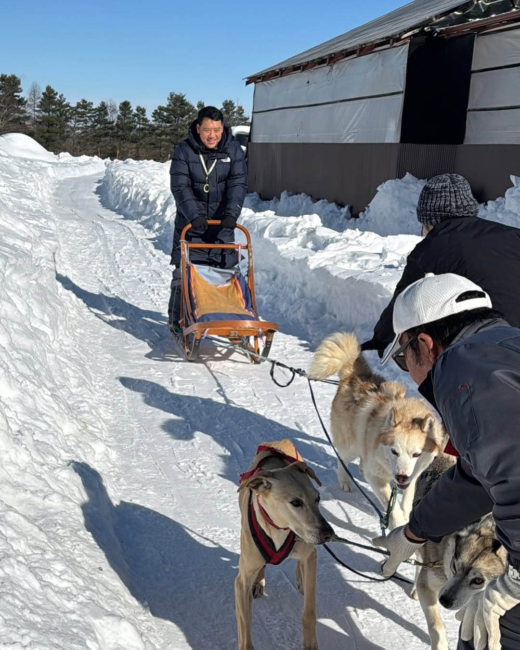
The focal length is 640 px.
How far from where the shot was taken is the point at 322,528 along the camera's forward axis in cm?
267

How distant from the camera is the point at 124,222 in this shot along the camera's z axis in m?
16.6

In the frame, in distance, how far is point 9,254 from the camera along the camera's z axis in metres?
6.68

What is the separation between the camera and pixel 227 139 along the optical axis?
679 centimetres

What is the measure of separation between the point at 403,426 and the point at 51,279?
5.39m

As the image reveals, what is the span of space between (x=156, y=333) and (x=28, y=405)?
3417mm

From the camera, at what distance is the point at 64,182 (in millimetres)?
29094

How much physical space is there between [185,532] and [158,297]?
18.5ft

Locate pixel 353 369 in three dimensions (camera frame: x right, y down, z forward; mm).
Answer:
(633, 299, 4328)

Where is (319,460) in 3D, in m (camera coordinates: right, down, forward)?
(0.44, 0.99, 4.68)

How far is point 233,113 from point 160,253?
164 feet

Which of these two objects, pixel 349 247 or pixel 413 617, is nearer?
pixel 413 617

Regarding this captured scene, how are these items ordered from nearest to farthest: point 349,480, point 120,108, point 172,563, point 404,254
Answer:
1. point 172,563
2. point 349,480
3. point 404,254
4. point 120,108

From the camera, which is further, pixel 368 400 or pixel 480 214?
pixel 480 214

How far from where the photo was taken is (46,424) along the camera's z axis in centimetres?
410

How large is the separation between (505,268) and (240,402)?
10.1 feet

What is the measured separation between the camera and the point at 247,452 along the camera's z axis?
4.69m

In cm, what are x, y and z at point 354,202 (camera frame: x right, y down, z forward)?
(208, -268, 1402)

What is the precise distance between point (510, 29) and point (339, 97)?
473 cm

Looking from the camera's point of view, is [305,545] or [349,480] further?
[349,480]

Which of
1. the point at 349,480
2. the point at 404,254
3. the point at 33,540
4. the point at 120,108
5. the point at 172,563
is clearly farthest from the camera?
the point at 120,108

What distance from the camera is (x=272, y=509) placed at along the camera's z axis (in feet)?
9.05

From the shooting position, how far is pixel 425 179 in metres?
12.1
